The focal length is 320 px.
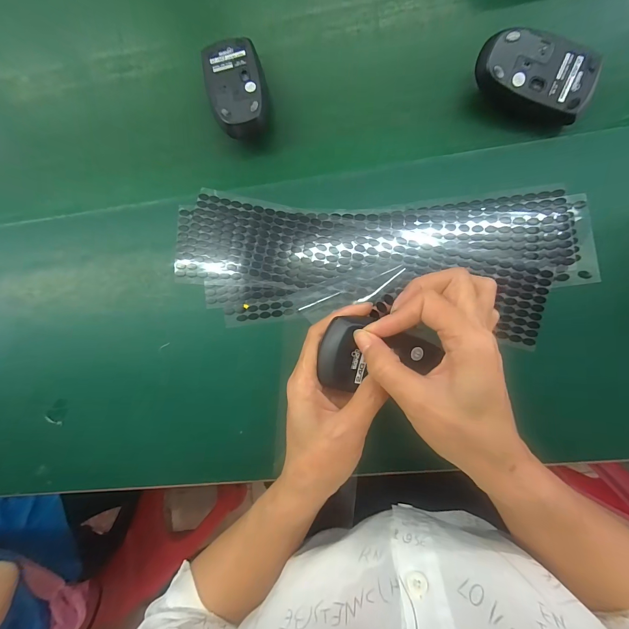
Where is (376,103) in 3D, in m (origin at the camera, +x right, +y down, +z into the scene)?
(0.063, -0.215, 0.322)

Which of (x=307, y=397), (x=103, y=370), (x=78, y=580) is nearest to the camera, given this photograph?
(x=307, y=397)

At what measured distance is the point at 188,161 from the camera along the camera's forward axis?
13.44 inches

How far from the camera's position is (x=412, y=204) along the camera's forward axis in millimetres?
303

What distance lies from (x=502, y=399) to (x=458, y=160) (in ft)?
0.752

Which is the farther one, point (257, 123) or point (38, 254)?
point (38, 254)

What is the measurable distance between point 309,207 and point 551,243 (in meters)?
0.229

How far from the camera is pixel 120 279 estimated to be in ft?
1.095

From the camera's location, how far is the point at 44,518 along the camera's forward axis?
1.568 ft

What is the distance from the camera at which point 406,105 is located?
31.8 centimetres

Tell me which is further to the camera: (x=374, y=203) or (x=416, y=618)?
(x=374, y=203)

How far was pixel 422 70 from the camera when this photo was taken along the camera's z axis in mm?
315

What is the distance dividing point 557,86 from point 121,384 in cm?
50.2

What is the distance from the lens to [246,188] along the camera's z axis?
12.95 inches

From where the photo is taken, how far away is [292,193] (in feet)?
1.051

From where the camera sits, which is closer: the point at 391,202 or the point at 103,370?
the point at 391,202

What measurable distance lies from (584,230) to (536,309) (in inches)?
3.30

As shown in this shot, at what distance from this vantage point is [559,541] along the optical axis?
0.205 meters

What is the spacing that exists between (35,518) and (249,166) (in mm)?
597

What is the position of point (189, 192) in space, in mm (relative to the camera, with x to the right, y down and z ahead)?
(-132, -128, 333)

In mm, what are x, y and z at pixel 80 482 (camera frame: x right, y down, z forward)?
(-251, 180, 339)

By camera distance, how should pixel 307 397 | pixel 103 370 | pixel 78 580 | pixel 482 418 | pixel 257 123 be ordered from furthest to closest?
1. pixel 78 580
2. pixel 103 370
3. pixel 257 123
4. pixel 307 397
5. pixel 482 418

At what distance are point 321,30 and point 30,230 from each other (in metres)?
0.379
